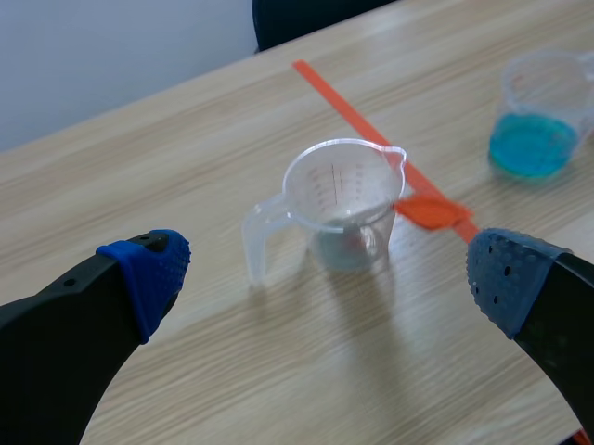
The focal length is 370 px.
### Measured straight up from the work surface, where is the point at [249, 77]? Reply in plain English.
Measured up from the work surface, the point at [249, 77] is at 0.000 m.

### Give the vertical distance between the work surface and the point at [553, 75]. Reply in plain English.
The point at [553, 75] is 0.067 m above the work surface.

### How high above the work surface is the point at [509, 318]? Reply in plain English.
Relative to the work surface, the height of the point at [509, 318] is 0.198 m.

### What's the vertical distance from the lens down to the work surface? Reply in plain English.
The camera is 0.292 m above the work surface.

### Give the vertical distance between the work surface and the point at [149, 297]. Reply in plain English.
The point at [149, 297] is 0.211 m above the work surface.

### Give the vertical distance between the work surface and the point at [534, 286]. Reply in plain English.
Relative to the work surface, the height of the point at [534, 286] is 0.211 m.

